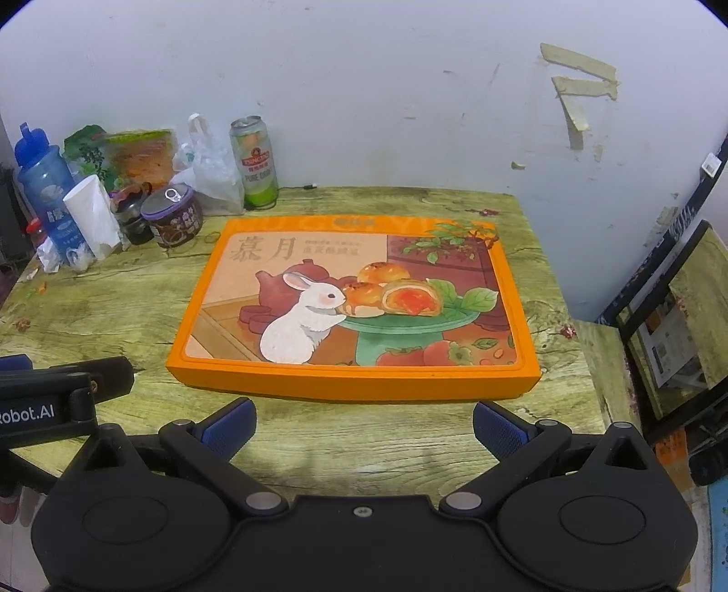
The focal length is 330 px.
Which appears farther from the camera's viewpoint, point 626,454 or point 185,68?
point 185,68

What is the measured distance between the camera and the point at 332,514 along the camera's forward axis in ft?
0.175

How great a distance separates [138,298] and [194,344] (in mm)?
223

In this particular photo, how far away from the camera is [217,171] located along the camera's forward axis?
49.1cm

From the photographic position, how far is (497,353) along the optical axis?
1.054ft

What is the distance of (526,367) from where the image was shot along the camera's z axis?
31.0 centimetres

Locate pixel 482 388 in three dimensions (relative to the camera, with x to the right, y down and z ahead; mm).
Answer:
(118, 71, 323)

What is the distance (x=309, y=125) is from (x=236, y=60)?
0.182m

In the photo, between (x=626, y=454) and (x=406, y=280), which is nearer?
(x=626, y=454)

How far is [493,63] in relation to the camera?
1.343ft

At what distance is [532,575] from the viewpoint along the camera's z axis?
1.37 inches

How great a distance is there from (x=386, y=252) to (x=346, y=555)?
395mm

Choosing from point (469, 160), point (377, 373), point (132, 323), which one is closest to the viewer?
point (377, 373)

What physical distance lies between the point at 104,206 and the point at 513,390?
2.315 ft

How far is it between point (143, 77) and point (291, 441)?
0.654 m

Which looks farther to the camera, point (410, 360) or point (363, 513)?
point (410, 360)

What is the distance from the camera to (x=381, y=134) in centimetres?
53.3

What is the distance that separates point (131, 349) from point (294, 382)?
0.890 ft

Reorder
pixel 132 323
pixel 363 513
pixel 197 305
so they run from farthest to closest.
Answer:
pixel 132 323 → pixel 197 305 → pixel 363 513

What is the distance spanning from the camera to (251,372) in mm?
317

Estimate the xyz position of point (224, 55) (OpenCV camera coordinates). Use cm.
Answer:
(-23.2, -43.4, 39.9)

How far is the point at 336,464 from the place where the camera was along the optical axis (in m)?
0.315

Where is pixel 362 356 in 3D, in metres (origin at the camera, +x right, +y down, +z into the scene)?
(-0.002, 0.037, 0.328)
